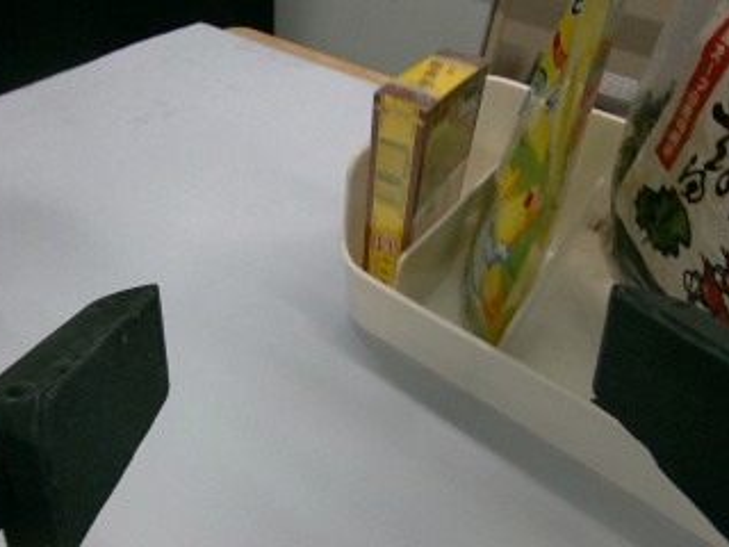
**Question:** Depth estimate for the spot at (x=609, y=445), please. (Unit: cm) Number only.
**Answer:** 19.5

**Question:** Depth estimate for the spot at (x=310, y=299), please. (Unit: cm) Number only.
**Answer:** 27.4

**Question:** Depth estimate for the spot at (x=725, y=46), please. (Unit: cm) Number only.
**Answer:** 16.0

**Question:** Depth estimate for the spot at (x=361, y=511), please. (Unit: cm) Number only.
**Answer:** 20.0

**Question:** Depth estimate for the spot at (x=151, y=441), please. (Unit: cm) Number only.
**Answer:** 20.9

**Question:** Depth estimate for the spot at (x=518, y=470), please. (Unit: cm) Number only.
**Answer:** 21.8

